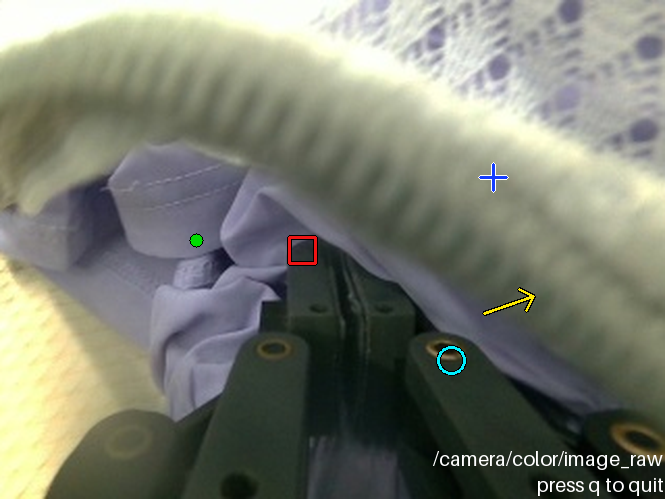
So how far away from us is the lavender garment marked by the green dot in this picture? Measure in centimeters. approx. 12cm
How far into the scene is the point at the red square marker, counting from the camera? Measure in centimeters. approx. 10cm
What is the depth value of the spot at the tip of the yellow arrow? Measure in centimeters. approx. 8cm
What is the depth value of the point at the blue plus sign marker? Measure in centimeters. approx. 8cm
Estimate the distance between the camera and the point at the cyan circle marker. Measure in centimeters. approx. 7cm
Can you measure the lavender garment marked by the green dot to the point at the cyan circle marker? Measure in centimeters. approx. 8cm
